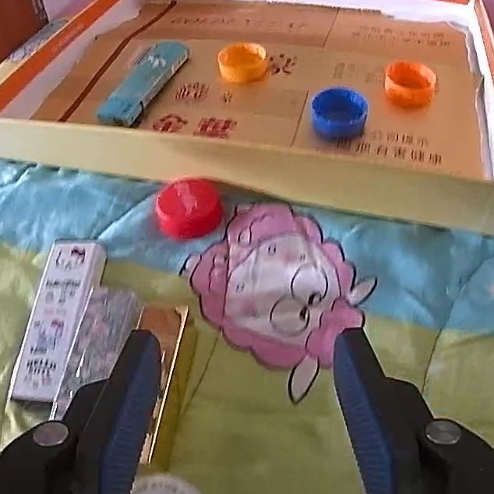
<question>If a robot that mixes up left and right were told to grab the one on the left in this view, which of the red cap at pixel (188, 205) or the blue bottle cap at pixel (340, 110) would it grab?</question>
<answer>The blue bottle cap</answer>
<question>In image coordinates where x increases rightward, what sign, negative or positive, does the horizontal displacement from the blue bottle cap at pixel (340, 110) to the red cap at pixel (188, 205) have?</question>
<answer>Negative</answer>
